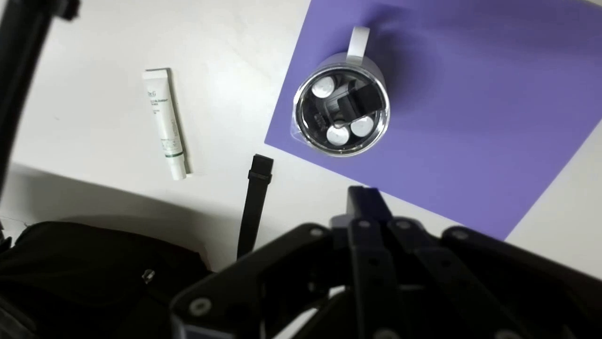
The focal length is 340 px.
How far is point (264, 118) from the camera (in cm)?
42.6
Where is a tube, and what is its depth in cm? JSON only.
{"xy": [164, 117], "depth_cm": 43.2}
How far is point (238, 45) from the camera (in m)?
0.394
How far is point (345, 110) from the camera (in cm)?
30.8
